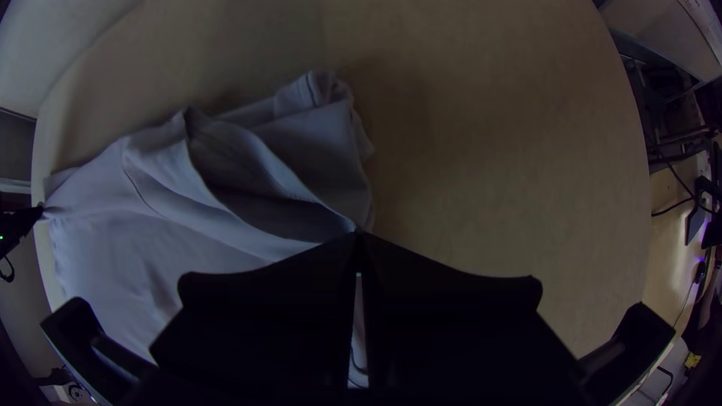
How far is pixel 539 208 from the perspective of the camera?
15.5 centimetres

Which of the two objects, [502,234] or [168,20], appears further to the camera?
[168,20]

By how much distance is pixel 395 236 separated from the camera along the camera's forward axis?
160 millimetres

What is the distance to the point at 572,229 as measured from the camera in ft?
0.49

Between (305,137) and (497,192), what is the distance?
0.13m

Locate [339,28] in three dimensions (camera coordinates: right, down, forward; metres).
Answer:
(-0.015, -0.109, 0.175)

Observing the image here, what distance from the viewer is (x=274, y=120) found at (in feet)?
0.46

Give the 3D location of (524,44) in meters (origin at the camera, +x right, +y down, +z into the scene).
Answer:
(0.139, -0.107, 0.166)

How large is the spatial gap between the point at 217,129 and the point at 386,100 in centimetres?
11.0

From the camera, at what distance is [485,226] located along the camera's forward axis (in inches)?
6.17

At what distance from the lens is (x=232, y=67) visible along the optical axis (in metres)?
0.18

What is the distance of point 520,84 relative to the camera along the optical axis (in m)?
0.16

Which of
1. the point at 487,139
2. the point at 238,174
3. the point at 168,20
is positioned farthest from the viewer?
the point at 168,20

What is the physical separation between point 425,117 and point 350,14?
10.2cm

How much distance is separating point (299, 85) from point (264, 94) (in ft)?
0.15

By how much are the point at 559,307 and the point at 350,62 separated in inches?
10.22

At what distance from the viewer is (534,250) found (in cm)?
15.2

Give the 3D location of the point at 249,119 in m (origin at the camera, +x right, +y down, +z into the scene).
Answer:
(-0.068, -0.032, 0.148)

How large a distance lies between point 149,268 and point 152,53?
21.9 centimetres

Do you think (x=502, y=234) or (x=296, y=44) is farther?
(x=296, y=44)

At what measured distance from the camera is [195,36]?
0.606 ft

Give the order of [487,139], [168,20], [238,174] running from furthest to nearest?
[168,20], [487,139], [238,174]
